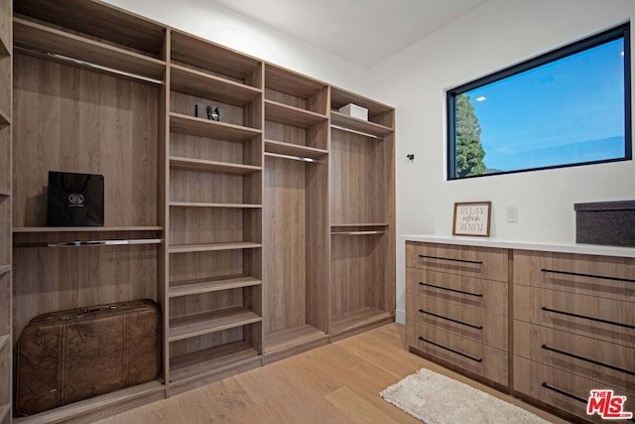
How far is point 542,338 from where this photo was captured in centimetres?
174

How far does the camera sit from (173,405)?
1.79m

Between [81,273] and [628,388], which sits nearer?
[628,388]

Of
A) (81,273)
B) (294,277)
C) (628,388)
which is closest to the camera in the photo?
(628,388)

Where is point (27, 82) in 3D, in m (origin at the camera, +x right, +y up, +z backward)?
(-1.74, 0.77, -1.76)

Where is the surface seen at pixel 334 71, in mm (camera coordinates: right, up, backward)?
(195, 1571, -3297)

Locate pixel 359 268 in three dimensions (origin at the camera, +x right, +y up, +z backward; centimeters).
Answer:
(48, -64, -335)

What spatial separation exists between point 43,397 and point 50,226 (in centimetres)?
92

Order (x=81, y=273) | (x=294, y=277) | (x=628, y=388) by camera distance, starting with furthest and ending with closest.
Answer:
(x=294, y=277), (x=81, y=273), (x=628, y=388)

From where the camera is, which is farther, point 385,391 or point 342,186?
point 342,186

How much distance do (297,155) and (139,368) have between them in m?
2.04

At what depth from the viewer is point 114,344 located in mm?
1758

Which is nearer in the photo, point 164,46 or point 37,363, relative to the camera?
point 37,363

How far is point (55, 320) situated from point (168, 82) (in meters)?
1.56

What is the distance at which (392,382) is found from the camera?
204 cm

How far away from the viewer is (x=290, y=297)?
2871 mm

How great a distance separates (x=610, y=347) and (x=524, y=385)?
0.53m

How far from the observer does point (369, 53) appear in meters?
3.29

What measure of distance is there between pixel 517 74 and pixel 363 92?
1609 millimetres

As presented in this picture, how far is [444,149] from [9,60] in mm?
3045

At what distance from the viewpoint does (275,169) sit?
279 cm

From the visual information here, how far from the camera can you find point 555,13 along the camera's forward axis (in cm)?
212

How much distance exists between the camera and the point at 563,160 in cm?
213
